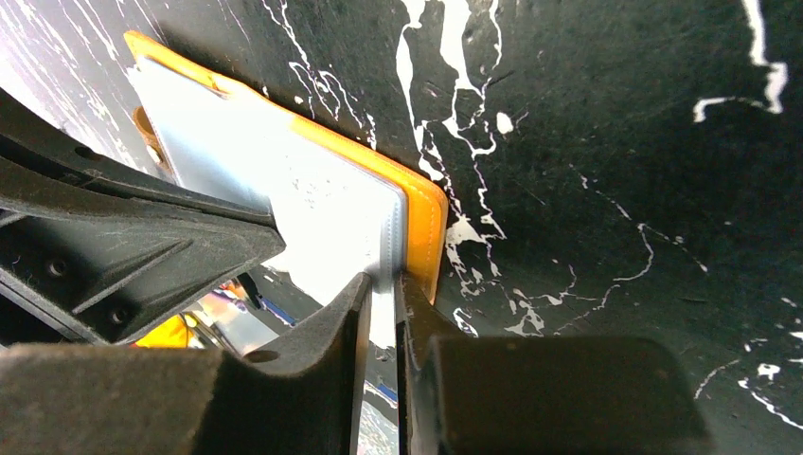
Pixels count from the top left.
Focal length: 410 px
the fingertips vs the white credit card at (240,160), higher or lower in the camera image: Lower.
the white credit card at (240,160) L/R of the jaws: Left.
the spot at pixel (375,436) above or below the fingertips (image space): Below.
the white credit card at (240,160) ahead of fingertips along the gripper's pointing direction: 4.4 cm.
